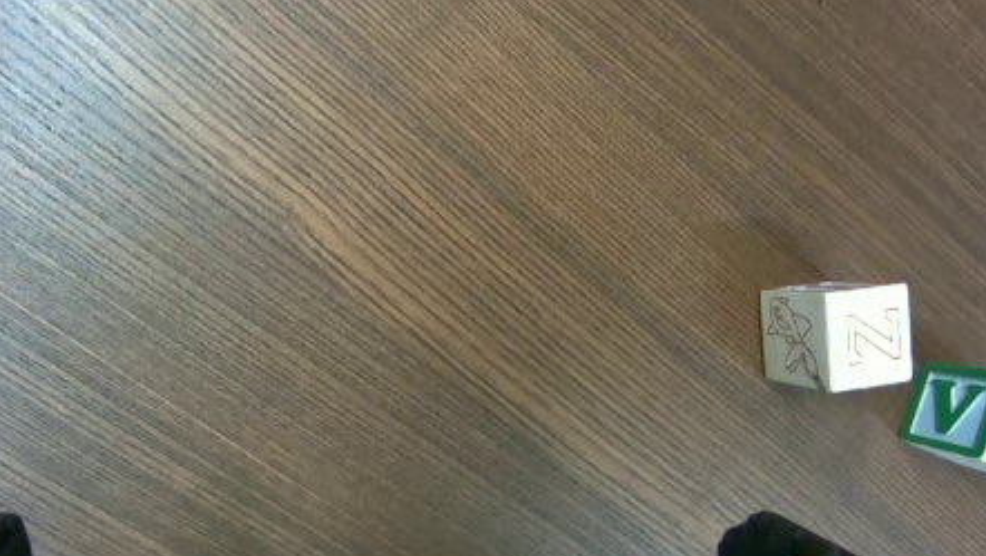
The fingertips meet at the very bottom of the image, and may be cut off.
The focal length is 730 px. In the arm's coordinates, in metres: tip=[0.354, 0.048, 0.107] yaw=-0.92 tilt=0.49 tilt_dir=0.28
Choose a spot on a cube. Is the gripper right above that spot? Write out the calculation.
Cube: at (837, 336)
Going straight down, the gripper lands at: (310, 408)
Gap right in the picture ≈ 0.152 m
Gap up in the picture ≈ 0.023 m
Picture right, in the arm's axes = (cos(yaw), sin(yaw)) = (cos(-0.92), sin(-0.92)) = (0.606, -0.796)
Picture up, in the arm's axes = (-sin(yaw), cos(yaw)) = (0.796, 0.606)
Move = gap right * picture right + gap up * picture up = 0.152 * (0.606, -0.796) + 0.023 * (0.796, 0.606) = (0.110, -0.107) m
New position = tip + move = (0.354, 0.048) + (0.110, -0.107) = (0.464, -0.059) m
Distance to move = sqrt(0.110^2 + (-0.107)^2) = 0.153 m
Lined up (within 0.02 m)? 0.153 >= 0.02, so no
